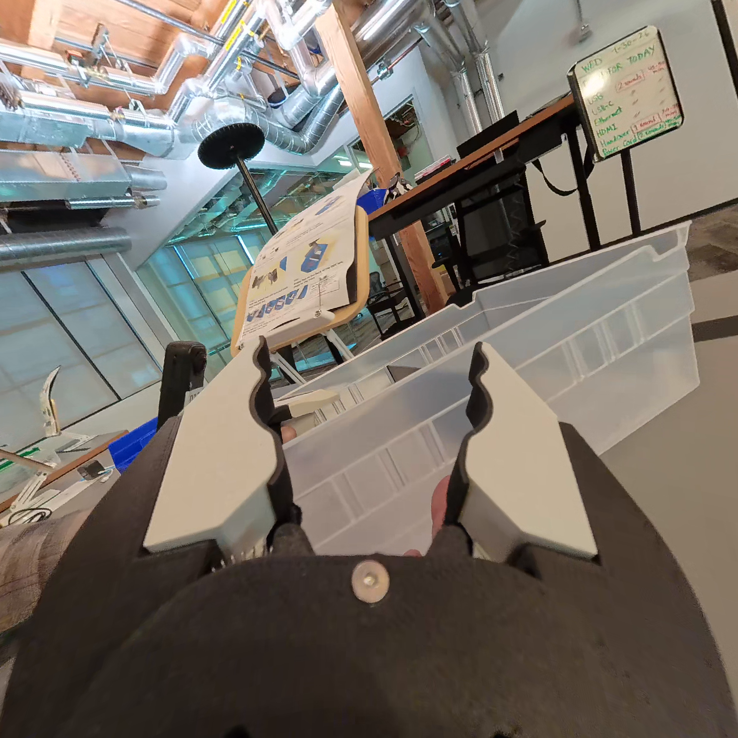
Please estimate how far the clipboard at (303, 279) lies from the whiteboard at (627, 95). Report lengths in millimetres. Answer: approximately 1256 millimetres
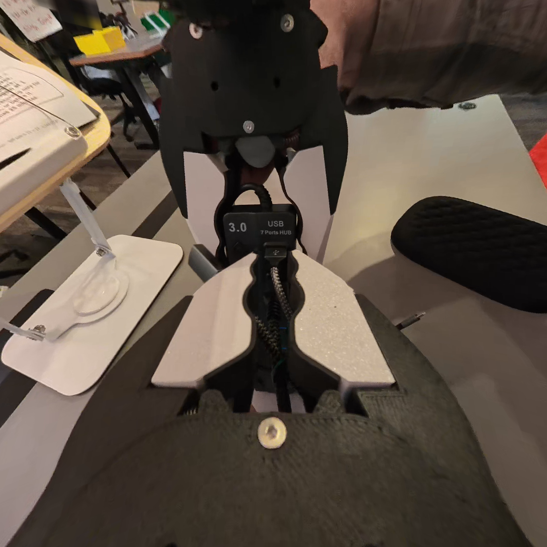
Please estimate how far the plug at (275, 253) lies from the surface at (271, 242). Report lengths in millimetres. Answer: approximately 11 millimetres
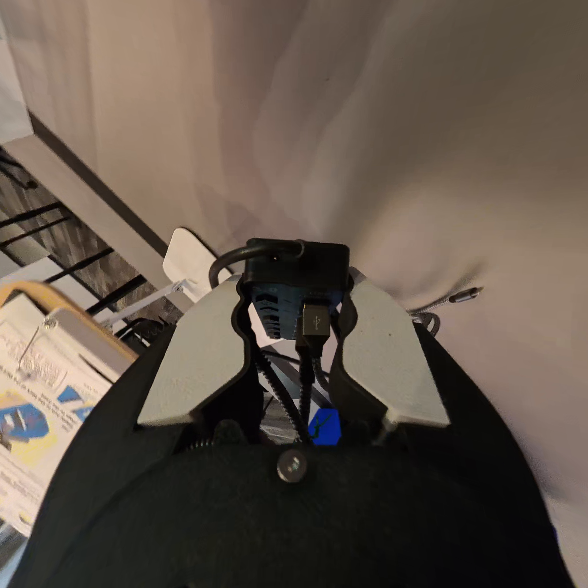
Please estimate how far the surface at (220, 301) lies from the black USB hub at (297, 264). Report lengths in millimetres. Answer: approximately 35 millimetres
